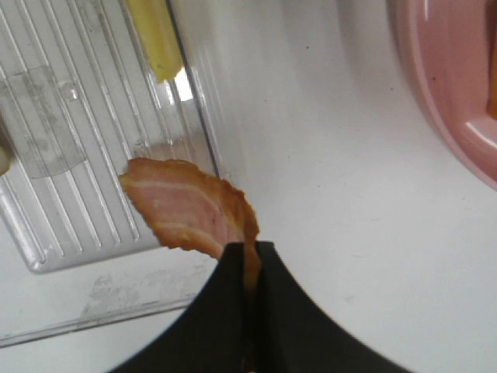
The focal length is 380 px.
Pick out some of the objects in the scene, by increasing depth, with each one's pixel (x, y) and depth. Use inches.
1. yellow food piece: [151, 19], 4.2 in
2. pink bowl: [446, 46], 7.0 in
3. orange food piece: [491, 109], 7.3 in
4. clear plastic tray: [81, 98], 7.4 in

